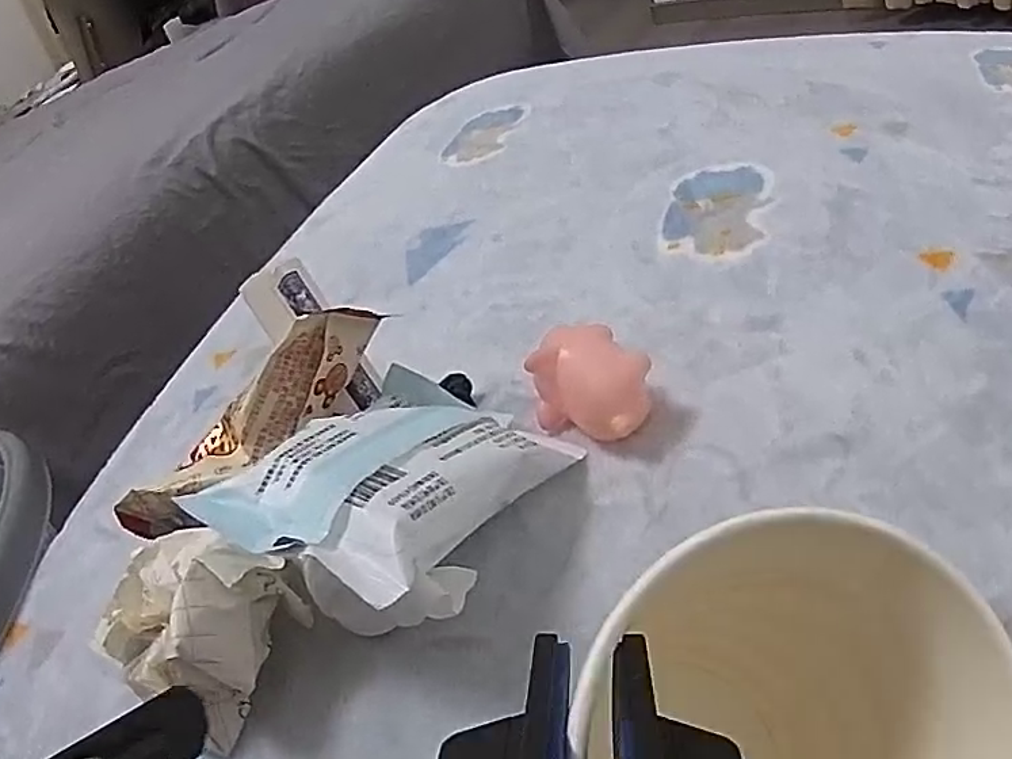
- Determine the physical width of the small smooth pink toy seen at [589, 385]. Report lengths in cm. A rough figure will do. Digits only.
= 4
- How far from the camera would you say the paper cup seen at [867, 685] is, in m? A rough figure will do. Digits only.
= 0.13
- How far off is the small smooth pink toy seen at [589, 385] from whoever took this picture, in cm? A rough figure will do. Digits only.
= 27
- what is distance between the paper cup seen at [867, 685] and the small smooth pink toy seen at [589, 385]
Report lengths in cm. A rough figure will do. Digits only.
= 16
